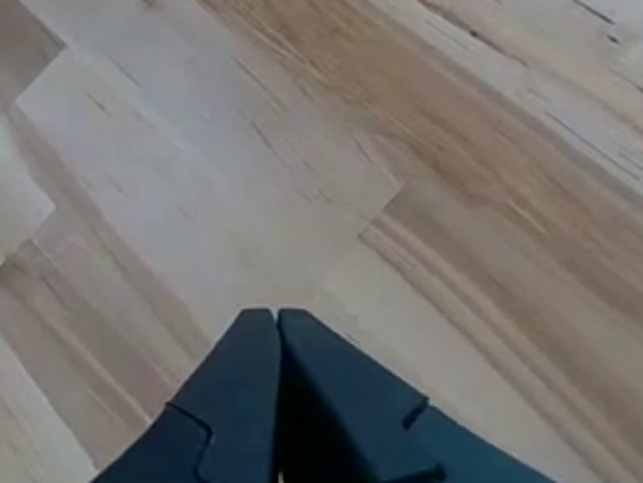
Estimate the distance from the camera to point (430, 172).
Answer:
23.1 centimeters.
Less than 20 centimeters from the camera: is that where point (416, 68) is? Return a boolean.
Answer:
False
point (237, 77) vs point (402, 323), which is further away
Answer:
Point (237, 77).
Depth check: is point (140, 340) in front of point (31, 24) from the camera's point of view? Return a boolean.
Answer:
True
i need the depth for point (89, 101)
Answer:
26.7 centimeters.
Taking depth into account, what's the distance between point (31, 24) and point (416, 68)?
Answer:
15.4 centimeters.
